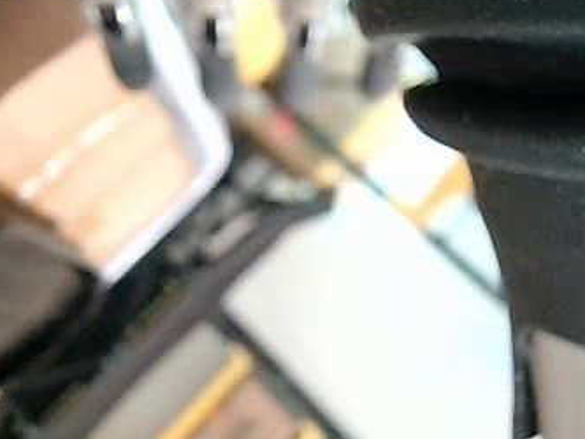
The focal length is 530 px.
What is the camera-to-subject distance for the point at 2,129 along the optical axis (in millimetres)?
235

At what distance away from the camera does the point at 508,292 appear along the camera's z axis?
0.304 feet

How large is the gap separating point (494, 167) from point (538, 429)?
0.058 meters

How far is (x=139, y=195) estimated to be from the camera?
418mm

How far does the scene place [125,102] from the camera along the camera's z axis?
301 millimetres

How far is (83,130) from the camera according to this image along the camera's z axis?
287mm

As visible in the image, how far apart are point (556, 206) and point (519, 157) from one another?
11mm

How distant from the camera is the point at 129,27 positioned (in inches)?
5.00

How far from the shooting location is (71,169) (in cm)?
30.5

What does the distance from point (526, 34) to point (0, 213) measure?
251 mm

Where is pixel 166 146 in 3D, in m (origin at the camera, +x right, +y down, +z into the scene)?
(-0.098, -0.057, 0.402)

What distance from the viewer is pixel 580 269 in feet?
0.252

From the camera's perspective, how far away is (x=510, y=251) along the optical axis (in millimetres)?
85

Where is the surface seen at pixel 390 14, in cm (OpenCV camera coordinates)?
(1.2, -2.6, 6.7)

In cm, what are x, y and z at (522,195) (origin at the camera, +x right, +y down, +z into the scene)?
(3.1, -0.3, 7.5)
